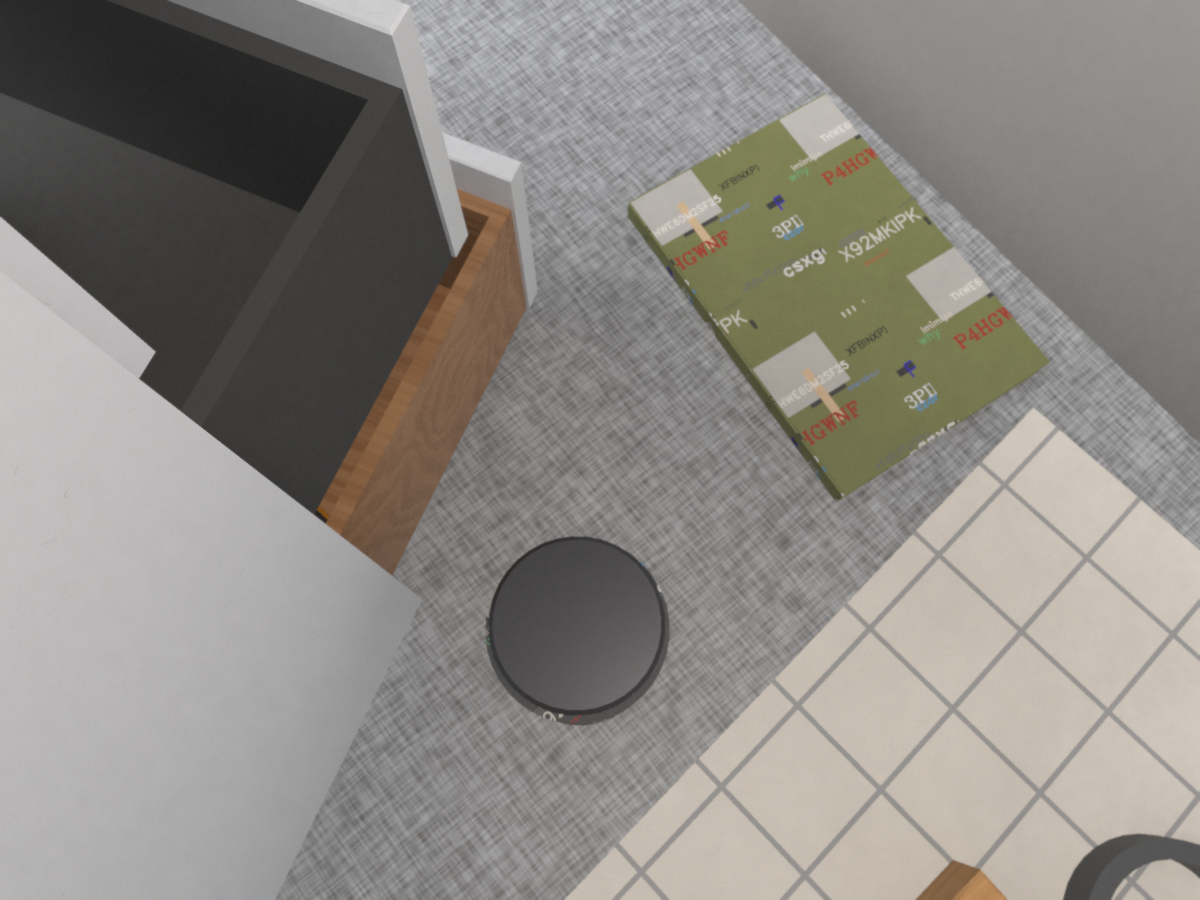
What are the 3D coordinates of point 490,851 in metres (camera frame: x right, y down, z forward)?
(-0.057, 0.208, 0.473)

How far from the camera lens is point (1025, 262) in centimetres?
90.8

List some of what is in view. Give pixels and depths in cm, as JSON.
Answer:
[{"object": "jar", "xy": [577, 630], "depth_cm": 39.1}]

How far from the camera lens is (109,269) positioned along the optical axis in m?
0.391

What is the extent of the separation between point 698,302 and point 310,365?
0.298 meters

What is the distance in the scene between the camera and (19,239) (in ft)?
0.556

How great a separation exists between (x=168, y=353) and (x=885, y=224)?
0.414 meters

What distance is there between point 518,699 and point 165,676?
0.571ft

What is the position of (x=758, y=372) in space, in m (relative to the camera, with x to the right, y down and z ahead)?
(0.093, -0.045, 0.536)

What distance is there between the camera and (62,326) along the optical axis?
0.165 metres

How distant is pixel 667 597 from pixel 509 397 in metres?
0.151

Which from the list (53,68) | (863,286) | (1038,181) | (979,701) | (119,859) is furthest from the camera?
(1038,181)

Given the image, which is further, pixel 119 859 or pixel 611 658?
pixel 611 658

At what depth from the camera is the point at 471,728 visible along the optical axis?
1.610 ft

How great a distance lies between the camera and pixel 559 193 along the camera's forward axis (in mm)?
588

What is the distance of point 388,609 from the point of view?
1.484 feet

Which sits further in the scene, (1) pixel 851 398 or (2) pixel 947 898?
(1) pixel 851 398

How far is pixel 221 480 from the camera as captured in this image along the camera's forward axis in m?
0.243
